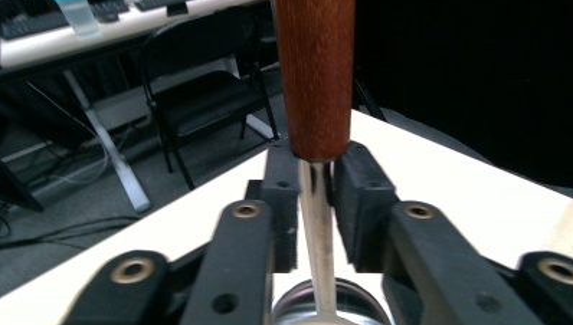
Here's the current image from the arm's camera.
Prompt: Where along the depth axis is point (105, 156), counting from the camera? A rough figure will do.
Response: Roughly 1.71 m from the viewpoint.

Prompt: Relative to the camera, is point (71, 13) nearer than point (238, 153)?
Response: yes

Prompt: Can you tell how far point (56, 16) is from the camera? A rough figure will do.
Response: About 1.15 m from the camera.

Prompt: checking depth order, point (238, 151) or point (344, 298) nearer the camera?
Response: The closer one is point (344, 298).

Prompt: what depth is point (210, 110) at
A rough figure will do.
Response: Estimated at 1.16 m.

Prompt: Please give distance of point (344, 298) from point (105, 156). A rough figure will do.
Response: Straight line: 1.74 m.

